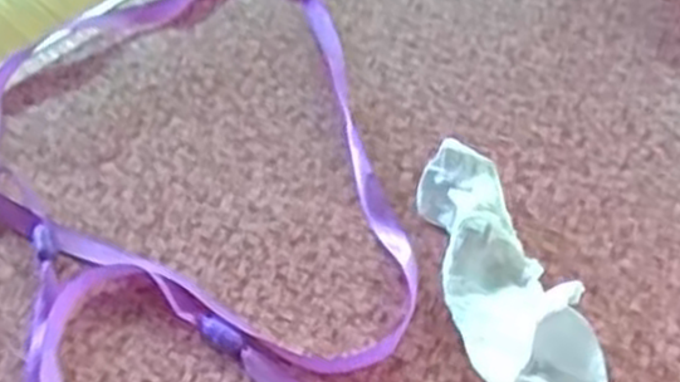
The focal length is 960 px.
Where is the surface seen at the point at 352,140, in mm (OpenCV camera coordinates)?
(5, -20, 382)

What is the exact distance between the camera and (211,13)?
43.4 centimetres

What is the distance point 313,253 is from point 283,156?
0.048 meters

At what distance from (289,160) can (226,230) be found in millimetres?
40

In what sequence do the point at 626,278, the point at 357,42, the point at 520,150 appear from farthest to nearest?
1. the point at 357,42
2. the point at 520,150
3. the point at 626,278

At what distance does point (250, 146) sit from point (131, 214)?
54mm

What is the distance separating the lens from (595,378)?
1.006 feet

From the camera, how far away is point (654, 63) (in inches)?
15.75

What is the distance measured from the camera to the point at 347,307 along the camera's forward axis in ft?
1.124

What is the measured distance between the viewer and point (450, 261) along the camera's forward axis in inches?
13.29

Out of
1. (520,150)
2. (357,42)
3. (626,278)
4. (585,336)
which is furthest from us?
(357,42)

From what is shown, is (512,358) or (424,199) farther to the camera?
(424,199)

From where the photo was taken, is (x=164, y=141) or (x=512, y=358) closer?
(x=512, y=358)

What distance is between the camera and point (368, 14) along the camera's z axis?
1.406 ft

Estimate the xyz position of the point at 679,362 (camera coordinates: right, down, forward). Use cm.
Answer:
(11.5, 5.8, 32.1)

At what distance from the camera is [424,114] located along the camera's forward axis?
0.393 metres

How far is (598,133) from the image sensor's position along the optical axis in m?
0.382

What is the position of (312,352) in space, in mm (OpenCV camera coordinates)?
(-10, 56, 333)

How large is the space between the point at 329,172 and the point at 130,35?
117mm

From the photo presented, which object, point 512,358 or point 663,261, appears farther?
point 663,261

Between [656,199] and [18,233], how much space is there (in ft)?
0.790

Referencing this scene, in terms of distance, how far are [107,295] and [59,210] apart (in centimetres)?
4.4

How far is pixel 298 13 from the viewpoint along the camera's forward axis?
1.402 ft
